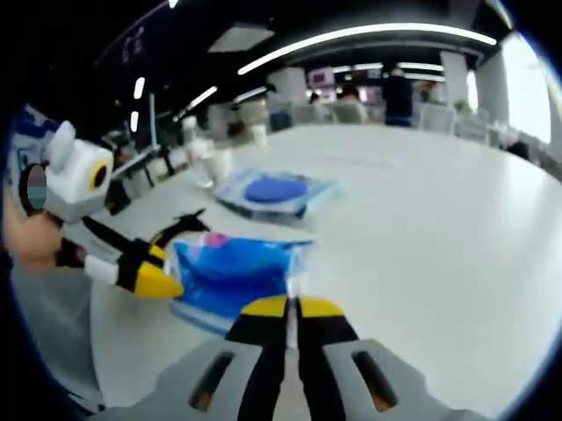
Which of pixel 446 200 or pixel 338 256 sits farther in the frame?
pixel 446 200

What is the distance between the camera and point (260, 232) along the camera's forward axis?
0.223 metres

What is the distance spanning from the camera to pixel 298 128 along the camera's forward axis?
104.9 centimetres

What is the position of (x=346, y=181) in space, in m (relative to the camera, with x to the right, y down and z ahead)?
(0.096, -0.056, 0.303)

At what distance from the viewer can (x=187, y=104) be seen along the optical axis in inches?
155.49

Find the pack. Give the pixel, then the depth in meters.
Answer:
[233,272], 0.145 meters

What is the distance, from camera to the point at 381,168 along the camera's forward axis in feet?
1.064

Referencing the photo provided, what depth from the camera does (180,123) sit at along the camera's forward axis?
4041 millimetres

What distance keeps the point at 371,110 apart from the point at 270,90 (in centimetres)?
209.3

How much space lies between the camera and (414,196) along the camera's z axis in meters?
0.227

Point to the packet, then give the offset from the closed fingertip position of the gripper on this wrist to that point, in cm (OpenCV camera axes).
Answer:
(277, 192), offset (-3.1, -8.8, 15.3)

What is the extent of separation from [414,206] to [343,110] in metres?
2.228

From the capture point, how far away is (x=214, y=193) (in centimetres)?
32.6

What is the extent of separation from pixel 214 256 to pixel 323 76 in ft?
12.009

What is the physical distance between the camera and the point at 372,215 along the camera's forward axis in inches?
8.32

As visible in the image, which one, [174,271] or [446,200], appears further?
[446,200]

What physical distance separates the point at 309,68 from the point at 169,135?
444.9cm

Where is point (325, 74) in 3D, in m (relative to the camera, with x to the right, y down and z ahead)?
(0.644, -2.543, 2.640)

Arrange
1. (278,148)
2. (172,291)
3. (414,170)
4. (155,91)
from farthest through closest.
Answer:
(155,91) → (278,148) → (414,170) → (172,291)
